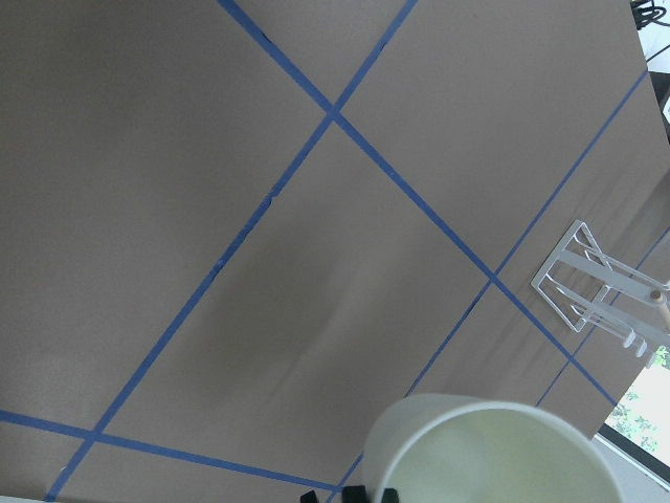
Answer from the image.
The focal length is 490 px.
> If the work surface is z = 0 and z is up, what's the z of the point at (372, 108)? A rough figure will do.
0mm.
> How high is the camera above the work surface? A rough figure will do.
416mm.
